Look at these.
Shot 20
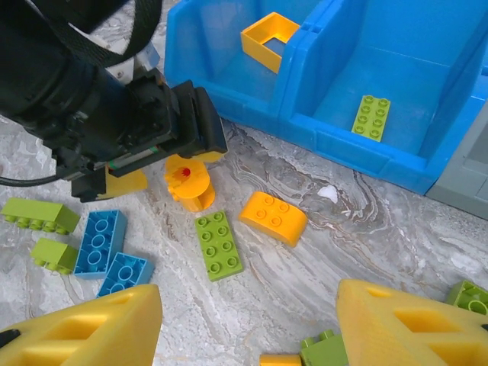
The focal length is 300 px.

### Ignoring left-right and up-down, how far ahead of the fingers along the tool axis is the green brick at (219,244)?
16.1 centimeters.

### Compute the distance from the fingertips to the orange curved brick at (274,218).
18.7 centimeters.

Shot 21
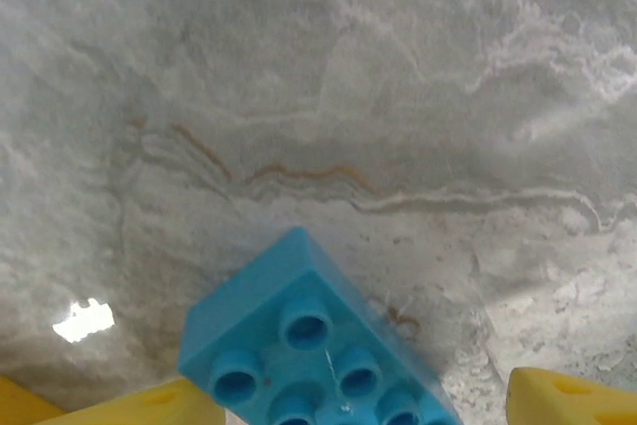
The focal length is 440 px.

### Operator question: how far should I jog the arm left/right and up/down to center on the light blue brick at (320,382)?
Left 0.9 centimeters, up 0.6 centimeters.

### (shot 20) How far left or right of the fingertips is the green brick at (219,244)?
Left 2.5 centimeters.

